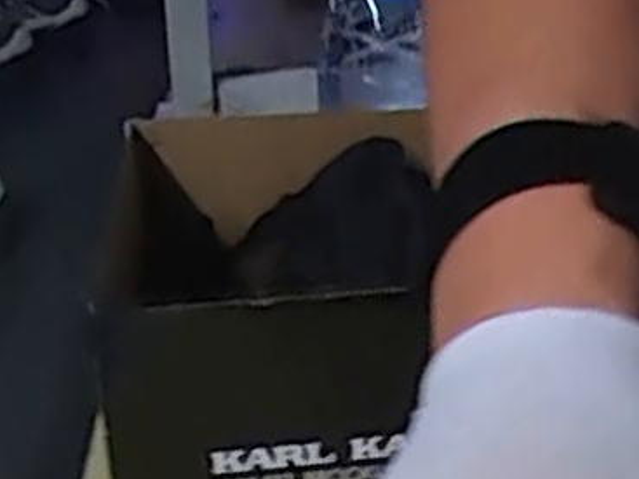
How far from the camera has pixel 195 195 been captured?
2.901 ft

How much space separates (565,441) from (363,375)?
36.0 cm

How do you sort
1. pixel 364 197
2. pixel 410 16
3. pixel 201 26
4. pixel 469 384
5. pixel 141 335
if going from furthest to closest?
pixel 201 26 > pixel 410 16 > pixel 364 197 > pixel 141 335 > pixel 469 384

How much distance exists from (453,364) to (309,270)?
0.546 meters

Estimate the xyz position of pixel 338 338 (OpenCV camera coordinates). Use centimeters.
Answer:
(0.9, 4.8, 59.3)

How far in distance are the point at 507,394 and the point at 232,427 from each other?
363 millimetres

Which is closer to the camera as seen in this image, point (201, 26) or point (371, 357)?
point (371, 357)

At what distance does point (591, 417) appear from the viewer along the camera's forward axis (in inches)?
9.76

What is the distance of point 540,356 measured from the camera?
265mm

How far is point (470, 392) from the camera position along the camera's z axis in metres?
0.273

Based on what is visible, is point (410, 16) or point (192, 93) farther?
point (192, 93)

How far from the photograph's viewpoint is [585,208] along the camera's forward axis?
295 mm

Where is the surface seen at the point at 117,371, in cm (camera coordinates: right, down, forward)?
(-9.5, 6.3, 59.1)

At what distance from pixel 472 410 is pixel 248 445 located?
0.357 m

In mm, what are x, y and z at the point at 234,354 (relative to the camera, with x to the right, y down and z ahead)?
(-41, 55, 591)

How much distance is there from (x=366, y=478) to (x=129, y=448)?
119 millimetres

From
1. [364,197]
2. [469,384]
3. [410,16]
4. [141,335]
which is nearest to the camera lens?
[469,384]

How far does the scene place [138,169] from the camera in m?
0.871

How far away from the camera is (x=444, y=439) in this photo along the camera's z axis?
26.7 centimetres

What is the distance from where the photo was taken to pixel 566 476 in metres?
0.238

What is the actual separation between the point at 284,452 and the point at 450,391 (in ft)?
1.124

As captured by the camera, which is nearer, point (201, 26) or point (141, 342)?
point (141, 342)

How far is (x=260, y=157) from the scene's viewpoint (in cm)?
90.2
